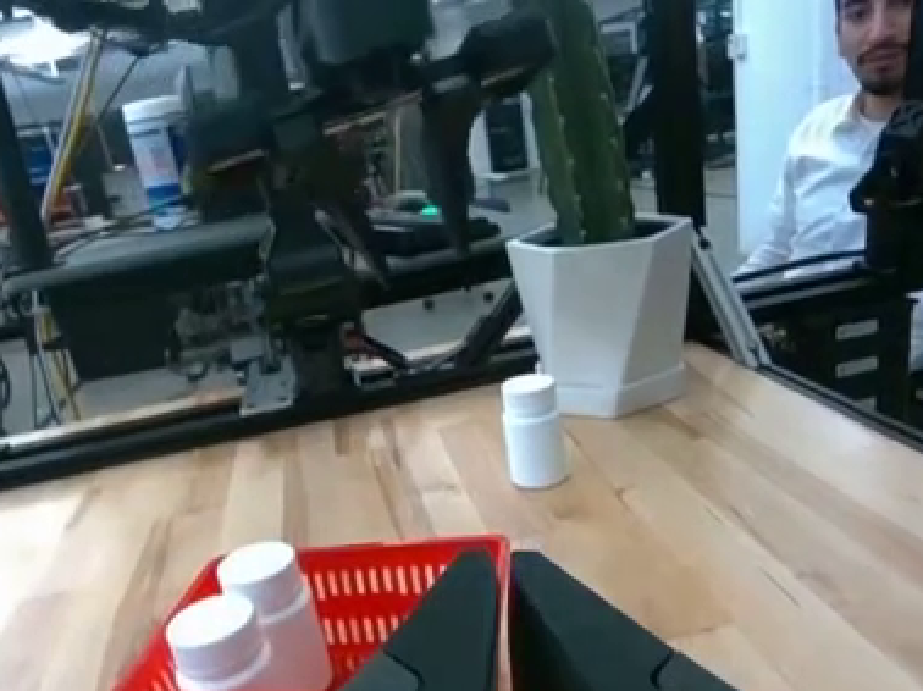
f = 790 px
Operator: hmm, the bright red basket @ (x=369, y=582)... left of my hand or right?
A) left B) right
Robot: A)
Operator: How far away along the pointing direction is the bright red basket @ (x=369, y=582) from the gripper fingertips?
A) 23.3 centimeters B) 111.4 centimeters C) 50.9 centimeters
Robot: A)
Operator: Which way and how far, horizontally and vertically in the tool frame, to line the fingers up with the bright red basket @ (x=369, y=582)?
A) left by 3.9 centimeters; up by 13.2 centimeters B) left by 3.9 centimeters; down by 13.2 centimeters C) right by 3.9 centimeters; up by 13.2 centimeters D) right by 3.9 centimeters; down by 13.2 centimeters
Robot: B)
